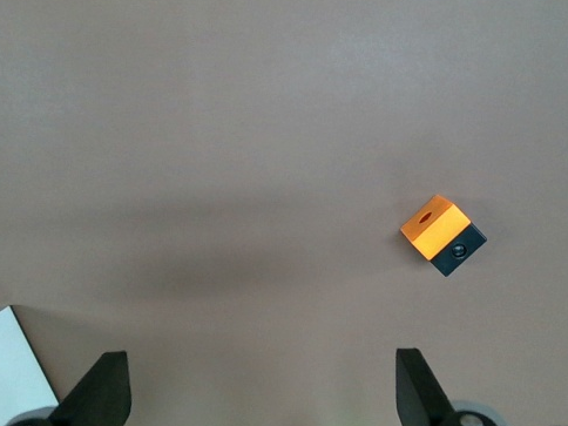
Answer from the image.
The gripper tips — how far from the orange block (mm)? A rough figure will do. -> 437 mm
